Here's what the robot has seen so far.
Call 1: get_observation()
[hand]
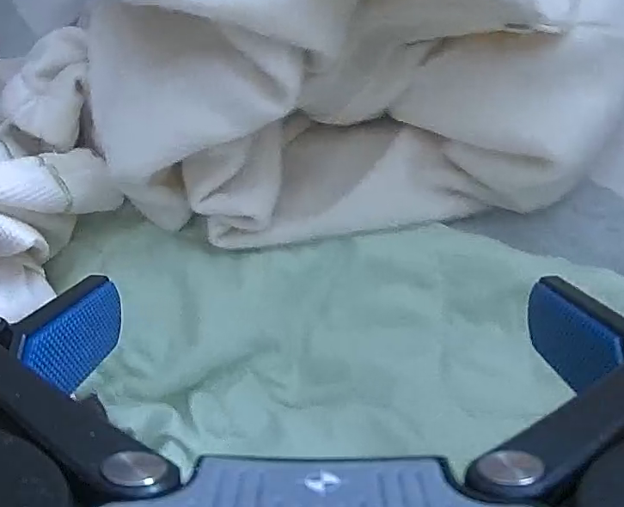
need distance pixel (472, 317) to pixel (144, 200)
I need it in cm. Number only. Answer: 16.6
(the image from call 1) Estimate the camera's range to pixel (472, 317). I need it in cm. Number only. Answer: 29.1
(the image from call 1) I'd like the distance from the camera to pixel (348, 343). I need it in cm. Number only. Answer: 29.5
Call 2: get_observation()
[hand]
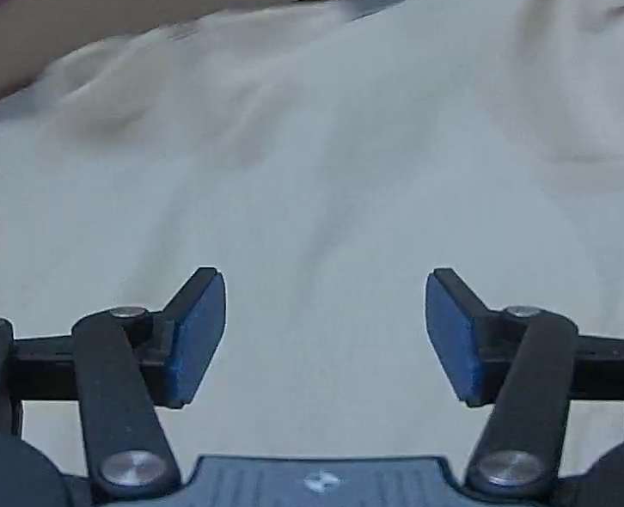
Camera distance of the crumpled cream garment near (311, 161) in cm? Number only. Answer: 38.2
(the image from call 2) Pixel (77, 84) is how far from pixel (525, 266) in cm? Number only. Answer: 31.4
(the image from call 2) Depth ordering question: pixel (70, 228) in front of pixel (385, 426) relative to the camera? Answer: no
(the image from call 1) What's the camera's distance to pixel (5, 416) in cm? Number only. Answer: 7.7
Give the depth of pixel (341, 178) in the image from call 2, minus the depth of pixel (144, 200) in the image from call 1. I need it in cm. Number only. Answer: 6.3
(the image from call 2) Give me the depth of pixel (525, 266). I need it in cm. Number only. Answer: 32.6
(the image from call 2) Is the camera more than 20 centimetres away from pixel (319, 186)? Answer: yes
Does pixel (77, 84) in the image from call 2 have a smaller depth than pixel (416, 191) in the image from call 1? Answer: no
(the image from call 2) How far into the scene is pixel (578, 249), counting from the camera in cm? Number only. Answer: 32.4
